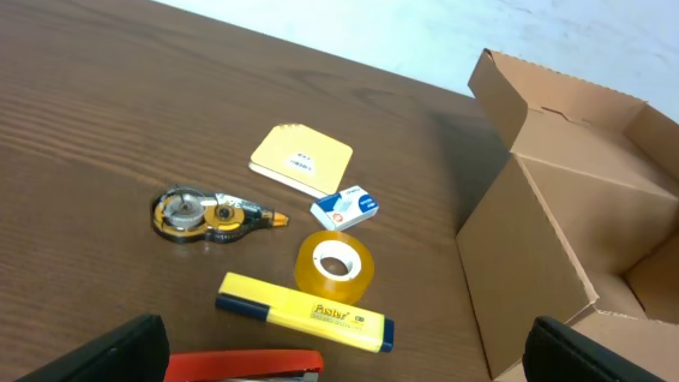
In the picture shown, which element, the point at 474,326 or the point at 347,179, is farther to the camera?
the point at 347,179

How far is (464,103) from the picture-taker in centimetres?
60.0

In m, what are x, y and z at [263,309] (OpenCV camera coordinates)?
(-0.047, 0.073, 0.240)

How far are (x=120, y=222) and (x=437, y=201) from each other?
28.1 centimetres

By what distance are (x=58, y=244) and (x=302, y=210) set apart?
0.560 feet

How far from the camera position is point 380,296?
0.288 meters

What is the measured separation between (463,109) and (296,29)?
27.4cm

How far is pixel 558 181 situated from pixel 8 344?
378 millimetres

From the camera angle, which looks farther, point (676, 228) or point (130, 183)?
point (676, 228)

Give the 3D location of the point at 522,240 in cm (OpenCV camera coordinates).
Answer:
(12.4, 3.4, 26.1)

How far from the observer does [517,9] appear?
0.541m

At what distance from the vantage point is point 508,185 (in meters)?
0.294

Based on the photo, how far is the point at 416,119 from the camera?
515mm

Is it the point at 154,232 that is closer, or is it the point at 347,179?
the point at 154,232

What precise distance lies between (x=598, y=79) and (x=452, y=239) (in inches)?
17.36

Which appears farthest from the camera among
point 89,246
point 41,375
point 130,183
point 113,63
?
point 113,63

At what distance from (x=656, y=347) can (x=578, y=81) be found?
28.8 cm

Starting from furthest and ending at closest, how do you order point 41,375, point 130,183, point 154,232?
point 130,183 > point 154,232 > point 41,375

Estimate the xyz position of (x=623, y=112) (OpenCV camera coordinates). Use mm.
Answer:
(306, -85, 414)

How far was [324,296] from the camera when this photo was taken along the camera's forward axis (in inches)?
10.35

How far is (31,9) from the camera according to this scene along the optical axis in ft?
1.454

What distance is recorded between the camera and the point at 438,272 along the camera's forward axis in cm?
32.3

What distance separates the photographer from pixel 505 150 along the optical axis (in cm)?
52.2
